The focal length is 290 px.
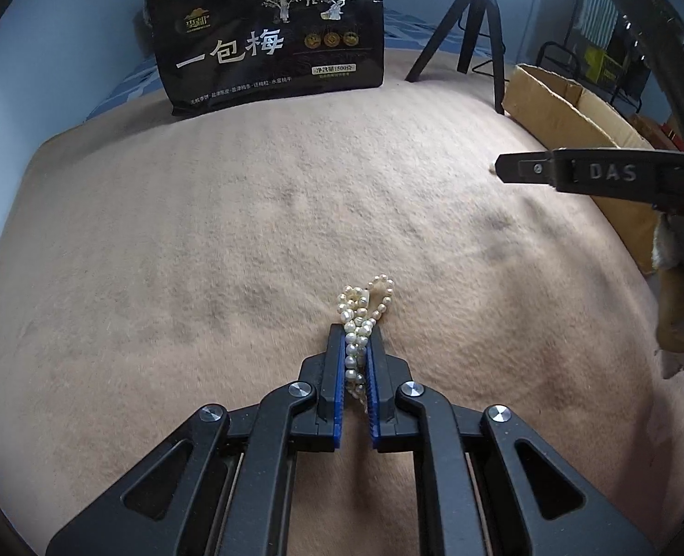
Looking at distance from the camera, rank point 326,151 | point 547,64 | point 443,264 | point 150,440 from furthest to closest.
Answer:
point 547,64, point 326,151, point 443,264, point 150,440

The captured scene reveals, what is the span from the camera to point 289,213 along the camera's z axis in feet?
0.527

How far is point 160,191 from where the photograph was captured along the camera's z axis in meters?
0.173

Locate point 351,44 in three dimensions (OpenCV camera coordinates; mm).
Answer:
(8, -239, 221)

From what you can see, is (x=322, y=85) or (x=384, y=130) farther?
(x=322, y=85)

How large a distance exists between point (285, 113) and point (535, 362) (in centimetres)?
26.7

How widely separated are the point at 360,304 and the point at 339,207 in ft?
0.209

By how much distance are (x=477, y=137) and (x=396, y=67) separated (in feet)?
0.620

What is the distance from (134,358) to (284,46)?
291 millimetres

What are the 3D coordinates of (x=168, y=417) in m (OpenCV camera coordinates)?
(-0.078, 0.064, 0.101)

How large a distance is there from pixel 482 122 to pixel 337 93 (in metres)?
0.153

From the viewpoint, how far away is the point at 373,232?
0.506ft

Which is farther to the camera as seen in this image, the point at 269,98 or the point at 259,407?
the point at 269,98

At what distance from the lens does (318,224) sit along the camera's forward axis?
15.7cm

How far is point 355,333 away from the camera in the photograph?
0.397 feet

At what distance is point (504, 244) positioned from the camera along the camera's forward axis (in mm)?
152

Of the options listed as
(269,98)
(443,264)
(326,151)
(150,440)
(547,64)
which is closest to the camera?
(150,440)

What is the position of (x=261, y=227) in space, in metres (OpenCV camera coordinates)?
(-0.046, -0.028, 0.156)

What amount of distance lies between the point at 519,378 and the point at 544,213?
0.421ft

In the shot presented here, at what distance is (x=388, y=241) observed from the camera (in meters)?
0.151

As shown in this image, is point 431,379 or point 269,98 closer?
point 431,379

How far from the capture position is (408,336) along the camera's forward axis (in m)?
0.125

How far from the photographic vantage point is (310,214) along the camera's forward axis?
16.1cm
